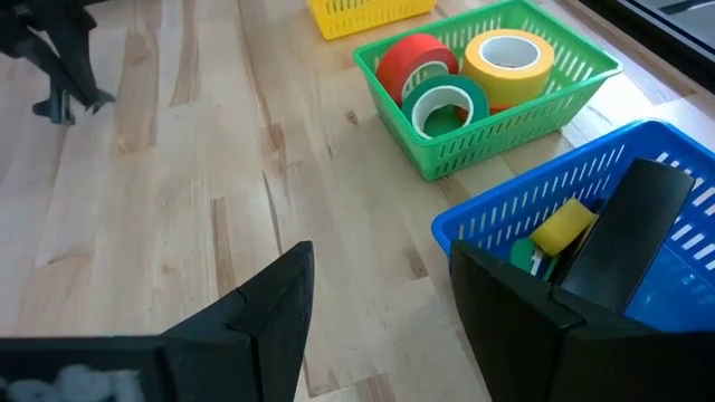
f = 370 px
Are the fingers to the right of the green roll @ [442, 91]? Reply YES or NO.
NO.
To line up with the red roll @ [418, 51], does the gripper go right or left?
Right.
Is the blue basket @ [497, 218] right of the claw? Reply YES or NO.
YES.
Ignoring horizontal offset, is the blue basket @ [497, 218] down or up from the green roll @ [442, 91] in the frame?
Down.
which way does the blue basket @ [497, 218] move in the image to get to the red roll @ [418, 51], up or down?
Up.
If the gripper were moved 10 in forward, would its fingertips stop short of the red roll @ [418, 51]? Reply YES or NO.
NO.
